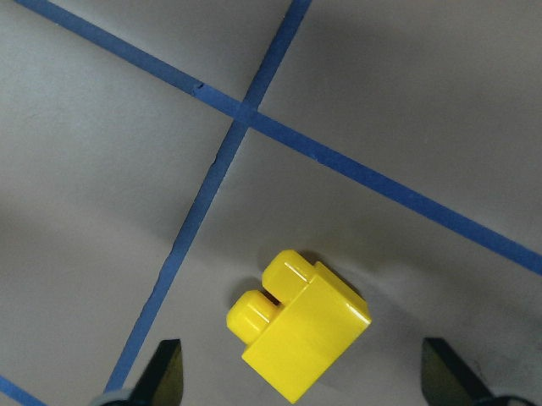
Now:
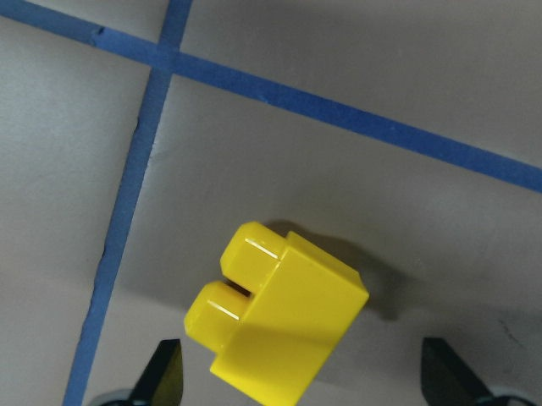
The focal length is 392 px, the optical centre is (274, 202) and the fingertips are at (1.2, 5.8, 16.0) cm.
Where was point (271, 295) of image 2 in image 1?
[297, 308]
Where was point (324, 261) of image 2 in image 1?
[342, 290]
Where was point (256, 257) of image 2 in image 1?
[290, 278]
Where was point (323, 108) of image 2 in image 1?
[360, 172]
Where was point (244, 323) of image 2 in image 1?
[272, 326]
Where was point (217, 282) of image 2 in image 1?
[256, 290]
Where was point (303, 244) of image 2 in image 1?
[327, 274]
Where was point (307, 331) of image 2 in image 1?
[322, 341]
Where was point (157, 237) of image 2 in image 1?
[215, 247]
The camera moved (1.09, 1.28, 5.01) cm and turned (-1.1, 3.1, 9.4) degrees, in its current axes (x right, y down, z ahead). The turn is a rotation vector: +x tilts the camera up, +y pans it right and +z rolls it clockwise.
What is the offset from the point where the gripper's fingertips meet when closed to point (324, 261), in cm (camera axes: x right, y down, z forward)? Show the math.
Match in image 1: (342, 290)
Lens distortion: small
Without the rotation = (342, 290) rotated by (1.1, -3.1, -9.4) degrees = (333, 271)
Disparity in y = 271 - 261 = 10 px
Pixels from centre = 271 - 202 = 69 px
Depth = (focal length · move down - pixels from centre · move ahead) / disparity = (392 · 1.28 - 69 · 5.01) / 10 = (501.76 - 345.69) / 10 = 156.07 / 10 = 15.6 cm
Right of the camera = (x - centre x) · depth / focal length = (324 - 274) · 15.6 / 392 = 2.0 cm
Down from the camera = (y - centre y) · depth / focal length = (261 - 202) · 15.6 / 392 = 2.3 cm
From the fingertips = (right, down, depth) - fingertips = (2.0, 2.3, 15.6) - (1.2, 5.8, 16.0) = (0.8, -3.5, -0.4) cm
Is that point where the fingertips would close? no
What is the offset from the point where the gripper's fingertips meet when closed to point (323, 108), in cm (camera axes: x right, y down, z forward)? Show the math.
Match in image 1: (360, 172)
Lens distortion: small
Without the rotation = (360, 172) rotated by (1.1, -3.1, -9.4) degrees = (332, 153)
Disparity in y = 153 - 108 = 45 px
Pixels from centre = 153 - 202 = -49 px
Depth = (focal length · move down - pixels from centre · move ahead) / disparity = (392 · 1.28 - (-49) · 5.01) / 45 = (501.76 - (-245.49)) / 45 = 747.25 / 45 = 16.6 cm
Right of the camera = (x - centre x) · depth / focal length = (323 - 274) · 16.6 / 392 = 2.1 cm
Down from the camera = (y - centre y) · depth / focal length = (108 - 202) · 16.6 / 392 = -4.0 cm
From the fingertips = (right, down, depth) - fingertips = (2.1, -4.0, 16.6) - (1.2, 5.8, 16.0) = (0.9, -9.8, 0.6) cm
Is that point where the fingertips would close? no
